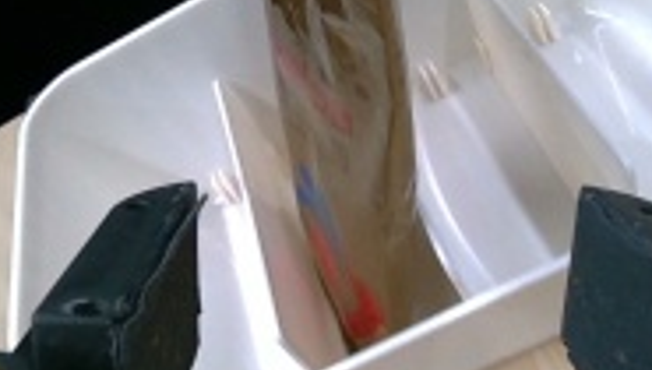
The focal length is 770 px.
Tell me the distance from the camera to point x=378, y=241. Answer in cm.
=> 21.9
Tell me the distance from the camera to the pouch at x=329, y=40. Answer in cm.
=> 18.7
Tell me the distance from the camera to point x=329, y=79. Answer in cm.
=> 19.5
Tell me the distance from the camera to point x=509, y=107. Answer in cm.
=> 30.5
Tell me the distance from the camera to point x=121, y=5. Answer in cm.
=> 111.9
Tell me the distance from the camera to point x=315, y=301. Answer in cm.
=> 25.1
